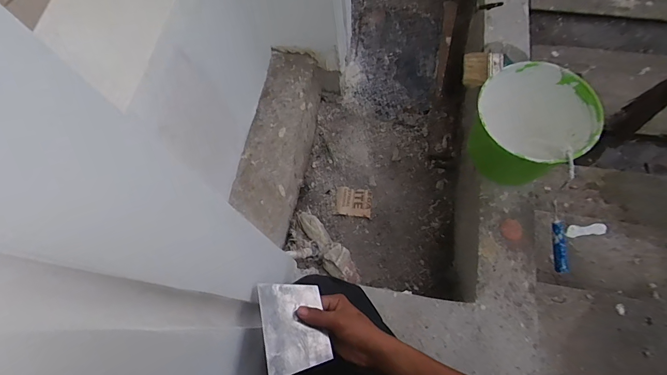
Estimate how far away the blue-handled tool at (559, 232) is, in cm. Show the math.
Edge pixels: (555, 199), (562, 273)
True size across the view ≈ 14.9 cm
Apparent size = √((562 − 555)² + (273 − 199)²) = 74 px
Focal length ≈ 360 px
Depth = focal length × true size ÷ apparent size = 360 × 14.9 ÷ 74 = 72.5 cm
